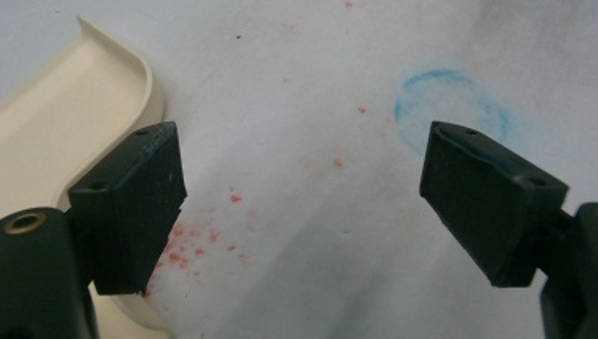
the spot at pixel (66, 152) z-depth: 17 cm.
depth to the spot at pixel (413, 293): 12 cm.
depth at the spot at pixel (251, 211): 14 cm.
